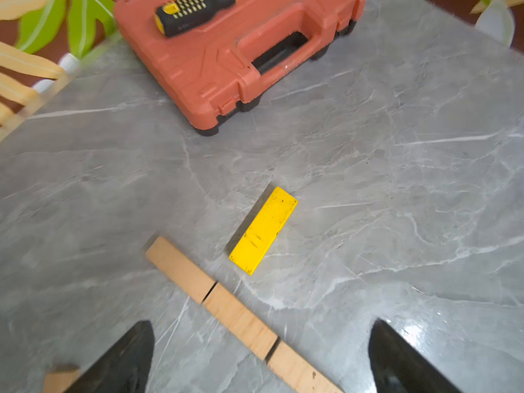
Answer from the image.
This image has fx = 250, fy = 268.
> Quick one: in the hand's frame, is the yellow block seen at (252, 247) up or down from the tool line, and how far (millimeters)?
In gripper coordinates, the vertical correction needed to align with the yellow block seen at (252, 247) is 78 mm down.
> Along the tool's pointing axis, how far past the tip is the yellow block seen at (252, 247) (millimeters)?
Something like 150 mm.
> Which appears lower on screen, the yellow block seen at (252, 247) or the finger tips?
In the photo, the finger tips appear lower than the yellow block seen at (252, 247).
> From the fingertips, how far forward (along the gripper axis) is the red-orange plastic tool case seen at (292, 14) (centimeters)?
30 cm or so.
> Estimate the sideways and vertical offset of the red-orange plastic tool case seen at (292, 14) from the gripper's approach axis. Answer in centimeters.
Go 4 cm to the right and 13 cm up.
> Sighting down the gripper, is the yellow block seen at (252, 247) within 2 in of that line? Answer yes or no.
no
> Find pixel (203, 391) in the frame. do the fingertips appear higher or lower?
In the frame, the fingertips appear higher than pixel (203, 391).
